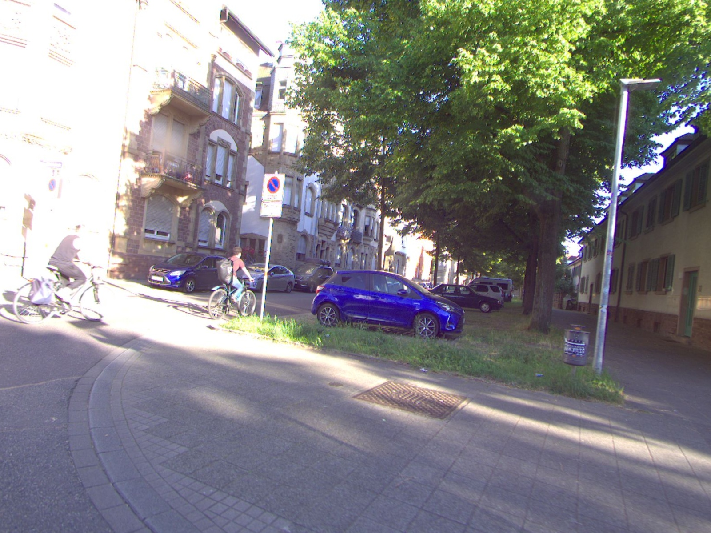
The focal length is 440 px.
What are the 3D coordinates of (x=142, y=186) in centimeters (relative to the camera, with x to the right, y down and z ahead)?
(-926, -332, 1929)

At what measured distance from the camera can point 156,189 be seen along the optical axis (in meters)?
20.1

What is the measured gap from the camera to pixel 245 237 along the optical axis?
32754 mm

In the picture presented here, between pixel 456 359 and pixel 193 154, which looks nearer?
pixel 456 359

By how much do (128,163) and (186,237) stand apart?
4624mm

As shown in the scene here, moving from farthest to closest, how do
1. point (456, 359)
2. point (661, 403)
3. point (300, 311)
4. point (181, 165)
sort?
1. point (181, 165)
2. point (300, 311)
3. point (456, 359)
4. point (661, 403)

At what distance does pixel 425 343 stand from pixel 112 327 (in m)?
5.72

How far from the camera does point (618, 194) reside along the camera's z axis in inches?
273

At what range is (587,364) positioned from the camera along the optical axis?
245 inches

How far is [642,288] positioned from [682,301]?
5.69 m

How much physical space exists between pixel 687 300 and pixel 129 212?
71.5 feet

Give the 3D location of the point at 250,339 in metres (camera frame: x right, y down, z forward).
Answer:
(-1.98, 1.33, 8.25)

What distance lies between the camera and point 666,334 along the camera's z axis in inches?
646

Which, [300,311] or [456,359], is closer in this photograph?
[456,359]

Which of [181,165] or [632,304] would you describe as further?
[632,304]

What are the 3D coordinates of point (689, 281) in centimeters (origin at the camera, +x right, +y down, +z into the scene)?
(1165, 50, 1514)

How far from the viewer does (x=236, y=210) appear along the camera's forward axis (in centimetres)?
2609

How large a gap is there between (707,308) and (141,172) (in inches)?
846

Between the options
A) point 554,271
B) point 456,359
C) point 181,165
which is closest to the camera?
point 456,359

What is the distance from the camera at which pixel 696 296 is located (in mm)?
14729

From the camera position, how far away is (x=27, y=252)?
1526 cm

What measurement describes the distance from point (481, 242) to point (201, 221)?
19.6 m

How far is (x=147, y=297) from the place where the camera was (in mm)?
14195
